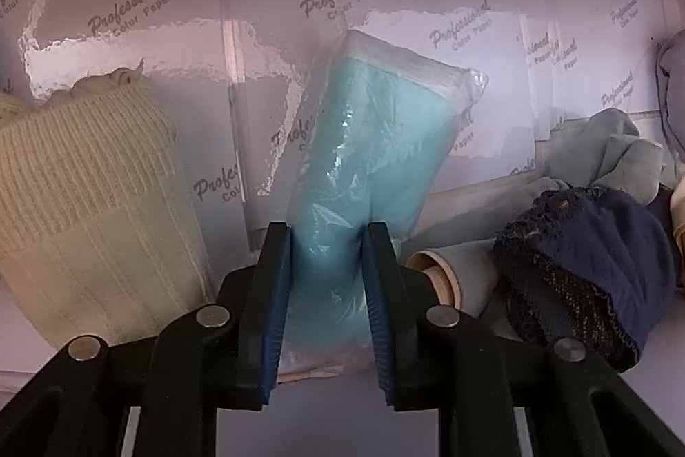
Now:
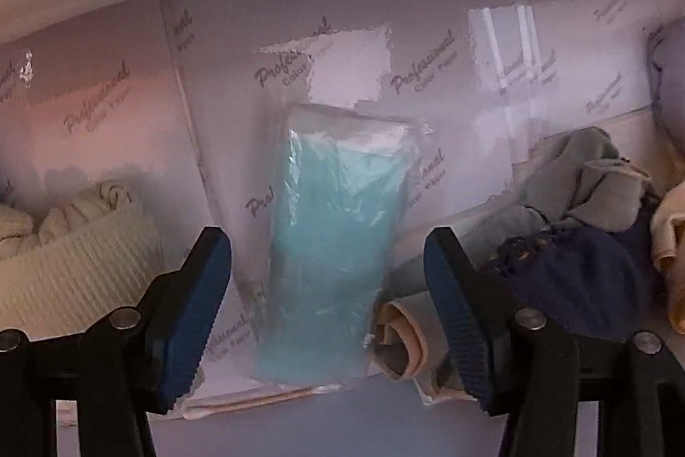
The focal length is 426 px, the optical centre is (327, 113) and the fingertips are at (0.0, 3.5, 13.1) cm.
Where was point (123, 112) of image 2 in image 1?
[157, 21]
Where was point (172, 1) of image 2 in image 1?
out of view
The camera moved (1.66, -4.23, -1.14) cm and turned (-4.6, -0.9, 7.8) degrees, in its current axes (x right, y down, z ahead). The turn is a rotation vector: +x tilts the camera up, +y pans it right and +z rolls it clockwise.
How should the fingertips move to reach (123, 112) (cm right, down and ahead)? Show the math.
Same point in image 1: (157, 21)
Lens distortion: noticeable, but triangulation still works here
Corrected for the turn = (157, 21) rotated by (4.6, 0.9, -7.8) degrees = (148, 9)
Shift in y = 9 - 112 = -103 px
Pixels from centre = 9 - 113 = -104 px
Depth = (focal length * move down - pixels from centre * move ahead) / shift = (426 * (-4.23) - (-104) * (-1.14)) / (-103) = (-1801.98 - 118.56) / (-103) = -1920.54 / (-103) = 18.6 cm
Right of the camera: about -9.7 cm
Down from the camera: about -0.1 cm
From the fingertips = (right, down, depth) - fingertips = (-9.7, -0.1, 18.6) - (0.0, 3.5, 13.1) = (-9.7, -3.6, 5.5) cm
Between the fingers? no
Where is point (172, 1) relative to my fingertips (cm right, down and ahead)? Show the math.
Same point in image 1: out of view, so can't triangulate
Estimated depth: about 18.2 cm
Right of the camera: about -7.1 cm
Down from the camera: about -5.1 cm
From the fingertips = (right, down, depth) - fingertips = (-7.1, -5.1, 18.2) - (0.0, 3.5, 13.1) = (-7.1, -8.6, 5.1) cm
Between the fingers? no
